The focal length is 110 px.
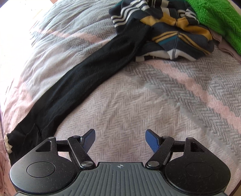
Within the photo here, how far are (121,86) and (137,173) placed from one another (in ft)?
0.54

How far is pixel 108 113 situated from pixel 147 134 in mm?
90

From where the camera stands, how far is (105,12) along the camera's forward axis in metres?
0.29

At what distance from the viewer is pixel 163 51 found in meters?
0.19

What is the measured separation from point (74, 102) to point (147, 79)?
14.6cm

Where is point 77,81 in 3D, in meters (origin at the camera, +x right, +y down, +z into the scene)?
(-0.095, -0.049, 0.225)

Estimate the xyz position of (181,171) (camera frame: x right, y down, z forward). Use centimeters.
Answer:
(3.3, 3.6, 4.6)

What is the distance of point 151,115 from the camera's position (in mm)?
177

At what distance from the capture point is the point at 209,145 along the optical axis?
14.2 cm

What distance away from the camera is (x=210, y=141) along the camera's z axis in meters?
0.14

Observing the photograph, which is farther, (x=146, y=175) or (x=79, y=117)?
(x=79, y=117)

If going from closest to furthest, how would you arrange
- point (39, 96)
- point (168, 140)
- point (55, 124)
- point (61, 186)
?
point (61, 186) → point (168, 140) → point (55, 124) → point (39, 96)

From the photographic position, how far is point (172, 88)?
182 mm

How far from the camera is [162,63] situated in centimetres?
19.8

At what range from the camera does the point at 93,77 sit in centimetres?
20.8

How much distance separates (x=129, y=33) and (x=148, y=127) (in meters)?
0.20

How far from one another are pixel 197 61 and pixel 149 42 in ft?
0.35

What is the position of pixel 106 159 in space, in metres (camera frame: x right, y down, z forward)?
(-0.026, 0.093, 0.175)

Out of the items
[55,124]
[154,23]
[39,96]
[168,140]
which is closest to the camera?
[168,140]

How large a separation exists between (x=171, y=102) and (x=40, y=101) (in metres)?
0.34

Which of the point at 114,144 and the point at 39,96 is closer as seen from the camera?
the point at 114,144

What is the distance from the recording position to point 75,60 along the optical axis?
0.27m
